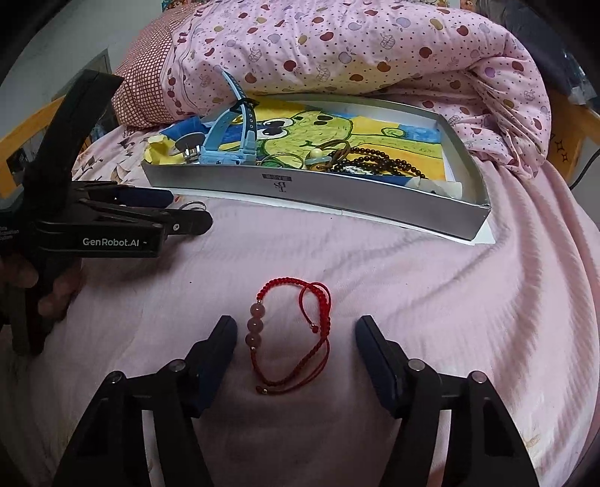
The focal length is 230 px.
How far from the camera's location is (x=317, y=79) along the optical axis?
0.252 meters

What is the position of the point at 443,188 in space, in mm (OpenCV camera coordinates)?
(97, -48, 125)

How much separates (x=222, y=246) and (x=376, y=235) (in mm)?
106

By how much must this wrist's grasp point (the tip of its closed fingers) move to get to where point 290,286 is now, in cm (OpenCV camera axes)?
(-0.4, -2.2, 0.1)

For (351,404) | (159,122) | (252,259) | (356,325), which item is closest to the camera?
(351,404)

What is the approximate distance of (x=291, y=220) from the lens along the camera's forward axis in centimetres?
16.7

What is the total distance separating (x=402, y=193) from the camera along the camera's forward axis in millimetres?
138

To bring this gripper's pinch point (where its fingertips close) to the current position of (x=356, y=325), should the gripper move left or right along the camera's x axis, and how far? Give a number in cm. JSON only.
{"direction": "right", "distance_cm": 2.9}

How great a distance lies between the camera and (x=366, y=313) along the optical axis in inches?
4.55

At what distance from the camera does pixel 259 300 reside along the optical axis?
125mm

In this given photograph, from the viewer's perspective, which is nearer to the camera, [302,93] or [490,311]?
[490,311]

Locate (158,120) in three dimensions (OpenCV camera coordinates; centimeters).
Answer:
(-30.8, -31.4, 37.8)

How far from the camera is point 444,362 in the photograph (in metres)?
0.091

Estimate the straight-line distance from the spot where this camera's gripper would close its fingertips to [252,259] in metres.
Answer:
0.050

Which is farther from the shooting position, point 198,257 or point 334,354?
point 198,257

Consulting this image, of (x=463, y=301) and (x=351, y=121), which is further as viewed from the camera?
(x=351, y=121)

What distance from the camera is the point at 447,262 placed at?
132 millimetres

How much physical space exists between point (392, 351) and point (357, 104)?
35.7 cm

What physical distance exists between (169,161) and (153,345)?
0.757 ft

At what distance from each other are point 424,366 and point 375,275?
69 millimetres

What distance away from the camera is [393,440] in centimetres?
7.2

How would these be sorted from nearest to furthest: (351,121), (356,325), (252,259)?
1. (356,325)
2. (252,259)
3. (351,121)

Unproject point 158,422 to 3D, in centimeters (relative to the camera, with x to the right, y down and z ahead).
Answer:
(-3.8, 4.5, 4.3)

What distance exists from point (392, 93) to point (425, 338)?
0.375 meters

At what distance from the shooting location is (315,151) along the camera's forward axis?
185 millimetres

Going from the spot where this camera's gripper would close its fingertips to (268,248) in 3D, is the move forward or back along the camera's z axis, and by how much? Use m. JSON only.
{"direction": "forward", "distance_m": 0.021}

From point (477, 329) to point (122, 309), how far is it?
22.3 cm
